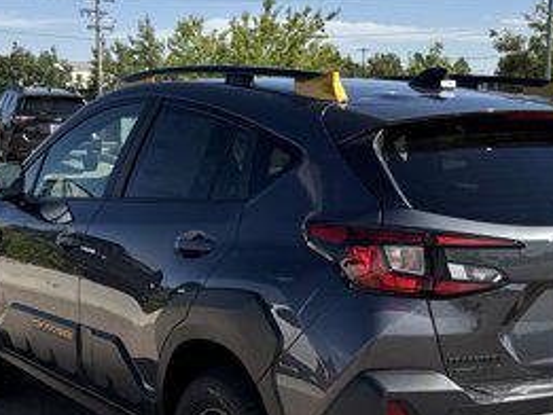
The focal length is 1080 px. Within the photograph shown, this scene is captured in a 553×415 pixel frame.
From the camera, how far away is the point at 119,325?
13.6 ft

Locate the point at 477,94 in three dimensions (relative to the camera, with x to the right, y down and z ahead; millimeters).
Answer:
(738, -414, 3966)

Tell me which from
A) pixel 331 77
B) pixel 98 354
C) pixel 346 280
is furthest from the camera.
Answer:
pixel 98 354

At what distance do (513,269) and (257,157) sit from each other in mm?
1016

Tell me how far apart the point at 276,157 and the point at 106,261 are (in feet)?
3.27

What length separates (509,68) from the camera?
41.3 meters

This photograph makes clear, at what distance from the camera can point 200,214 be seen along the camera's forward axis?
3.81m

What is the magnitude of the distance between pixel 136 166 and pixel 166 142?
183 mm

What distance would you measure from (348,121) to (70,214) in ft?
5.37

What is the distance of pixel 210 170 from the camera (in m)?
3.92

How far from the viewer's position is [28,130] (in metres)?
22.8

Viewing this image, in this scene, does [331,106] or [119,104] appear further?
[119,104]

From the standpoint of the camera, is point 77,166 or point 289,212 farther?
point 77,166

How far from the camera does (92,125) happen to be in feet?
16.3

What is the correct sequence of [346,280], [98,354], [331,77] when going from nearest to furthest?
[346,280] < [331,77] < [98,354]

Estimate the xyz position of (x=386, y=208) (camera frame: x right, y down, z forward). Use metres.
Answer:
(0.32, 0.00, 3.15)

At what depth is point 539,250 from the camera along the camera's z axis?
10.3 ft

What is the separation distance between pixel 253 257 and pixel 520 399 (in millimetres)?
953

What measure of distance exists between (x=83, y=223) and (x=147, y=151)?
442 millimetres

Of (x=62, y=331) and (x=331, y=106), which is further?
(x=62, y=331)

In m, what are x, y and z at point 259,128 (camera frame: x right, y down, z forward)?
(-0.06, -0.27, 3.75)

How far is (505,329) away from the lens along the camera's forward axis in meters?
3.11

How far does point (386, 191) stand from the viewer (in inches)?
126
